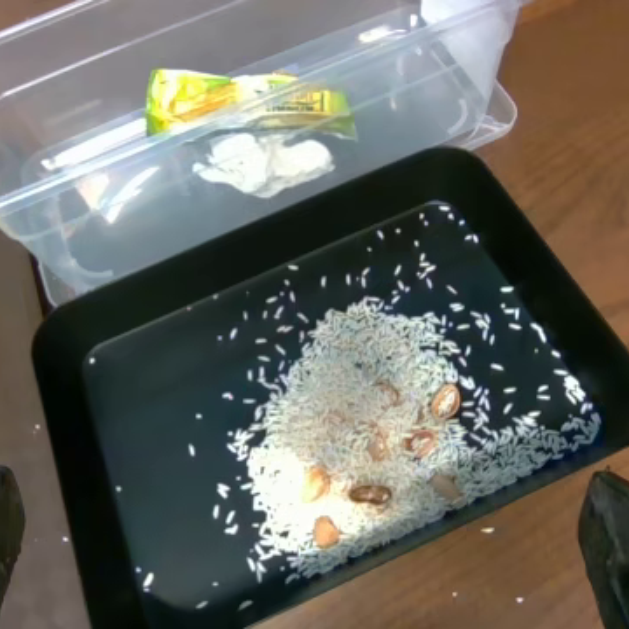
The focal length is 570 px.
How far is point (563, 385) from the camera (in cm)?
29.1
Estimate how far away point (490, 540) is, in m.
0.27
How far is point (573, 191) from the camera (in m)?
0.34
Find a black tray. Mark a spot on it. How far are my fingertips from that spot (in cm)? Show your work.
Where the fingertips would meet: pixel (292, 520), depth ≈ 9.5 cm
Black tray: pixel (126, 399), depth ≈ 32.0 cm
Forward = object depth − fingertip depth = 32.0 − 9.5 = 22.5 cm
Right of the fingertips ≈ -9.4 cm
Down from the fingertips ≈ 1.4 cm
Total distance = √(forward² + right² + down²) = √(22.5² + (-9.4)² + 1.4²) = 24.4 cm
